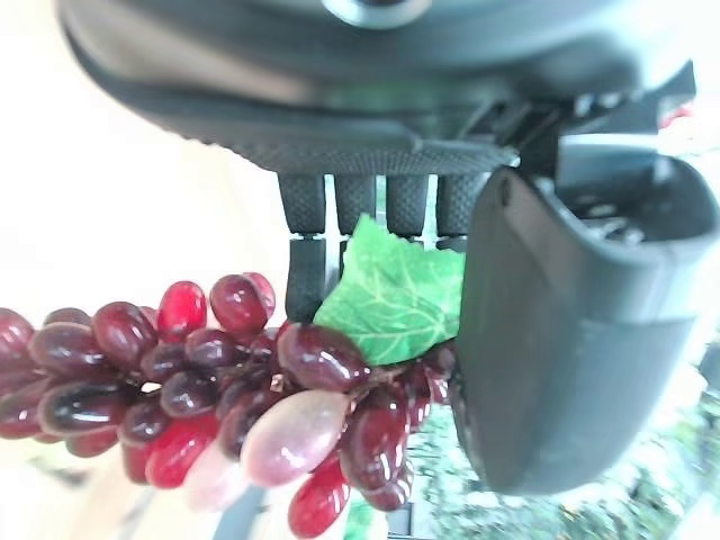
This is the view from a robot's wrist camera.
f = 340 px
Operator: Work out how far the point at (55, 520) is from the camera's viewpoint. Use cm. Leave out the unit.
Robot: 26.4
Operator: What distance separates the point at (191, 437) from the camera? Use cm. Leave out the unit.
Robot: 12.1
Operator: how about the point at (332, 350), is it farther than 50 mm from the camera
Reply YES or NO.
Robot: YES
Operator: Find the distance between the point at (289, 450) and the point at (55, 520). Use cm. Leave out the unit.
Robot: 32.4
